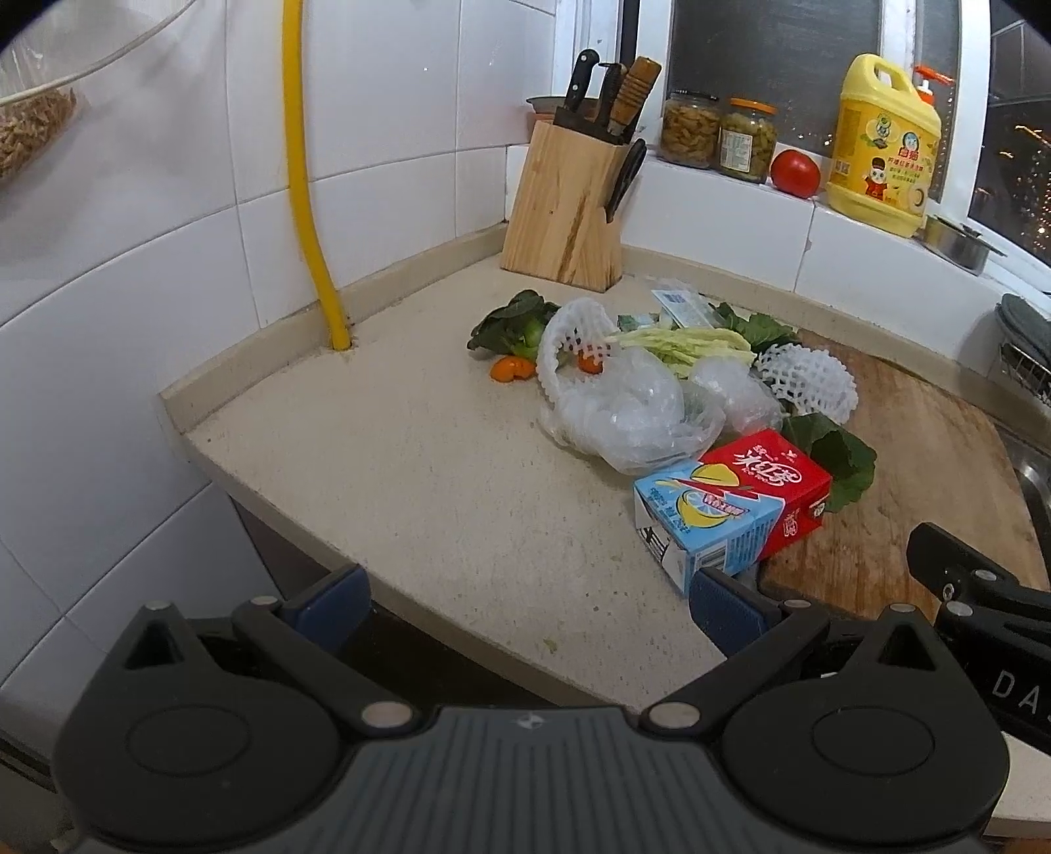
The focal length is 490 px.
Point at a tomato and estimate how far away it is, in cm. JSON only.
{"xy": [793, 173], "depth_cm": 49.0}
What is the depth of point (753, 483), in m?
0.260
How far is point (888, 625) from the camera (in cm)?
7.1
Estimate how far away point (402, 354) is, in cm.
46.0
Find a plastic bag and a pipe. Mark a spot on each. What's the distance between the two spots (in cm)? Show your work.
Plastic bag: at (625, 416), depth: about 29.4 cm
Pipe: at (326, 297), depth: about 43.6 cm
Gap across the image: about 28.8 cm
Depth gap = 43.6 - 29.4 = 14.2 cm
Distance = sqrt(gap across the image^2 + depth gap^2) = sqrt(28.8^2 + 14.2^2) = 32.1 cm
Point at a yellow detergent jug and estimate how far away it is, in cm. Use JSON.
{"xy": [888, 134], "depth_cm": 37.0}
